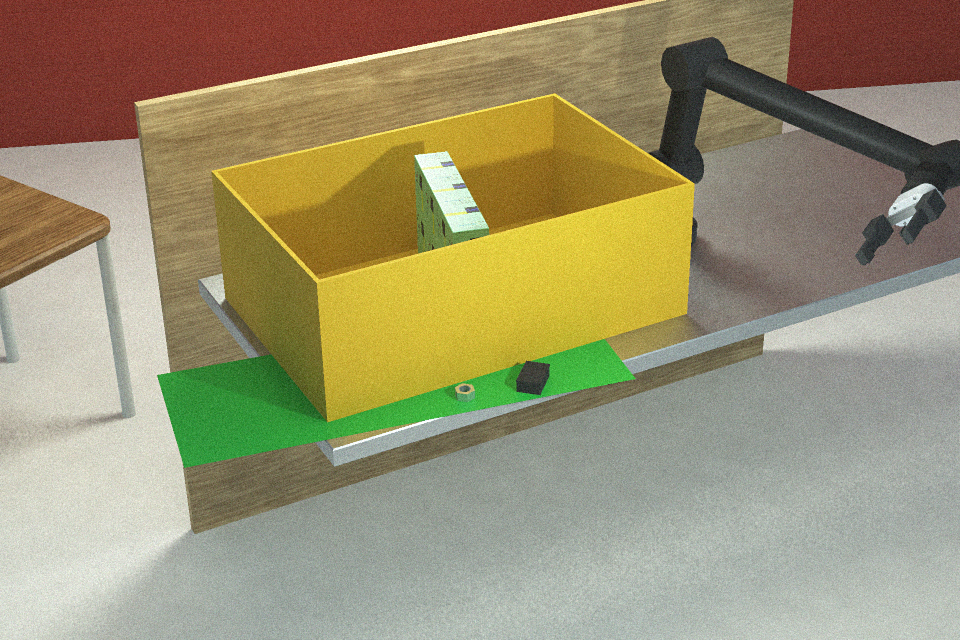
Please report the distance between the lens and pixel column 762, row 305.
=> 2.46 m
Please report the distance between the lens and the block near column 533, row 377.
=> 2.25 m
Please report the distance between the lens and the nut near column 464, row 392.
=> 2.23 m
Please report the distance between the lens and pixel column 309, row 373.
=> 2.21 m
Please report the distance between the lens and pixel column 682, row 116.
=> 2.49 m
Please report the distance between the lens and pixel column 246, row 582.
=> 2.90 m
Would you say pixel column 28, row 353 or pixel column 537, row 234 is farther from the camera?
=> pixel column 28, row 353
